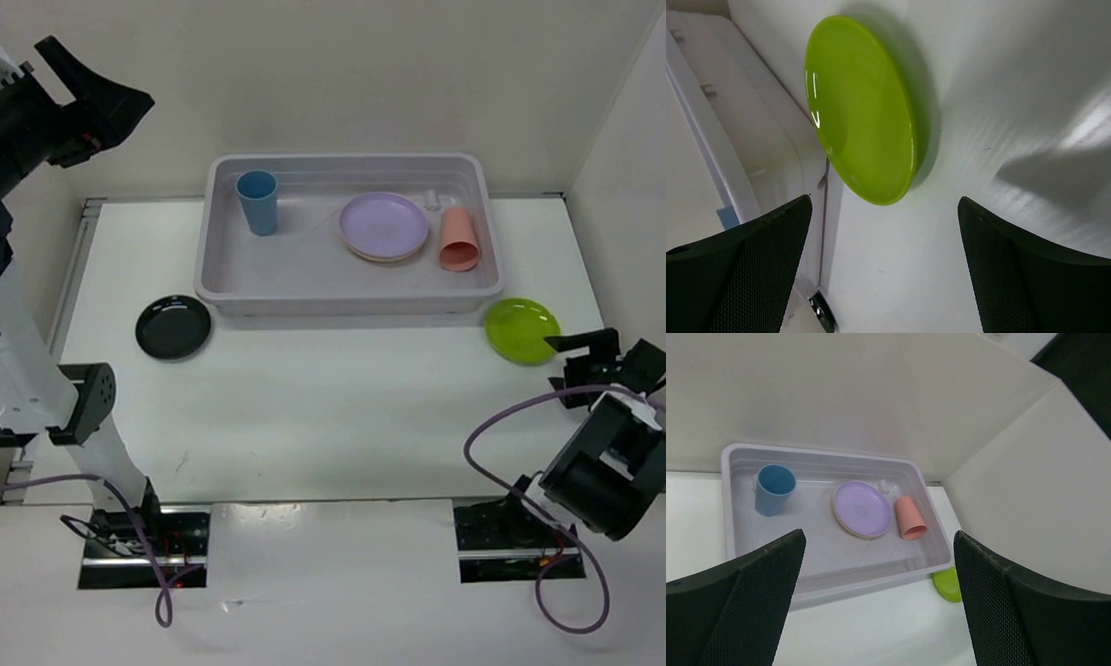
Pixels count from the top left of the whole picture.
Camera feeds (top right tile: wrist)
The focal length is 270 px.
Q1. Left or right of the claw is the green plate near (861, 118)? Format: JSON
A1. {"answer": "left"}

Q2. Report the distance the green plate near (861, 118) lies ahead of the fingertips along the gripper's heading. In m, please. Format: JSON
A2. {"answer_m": 0.095}

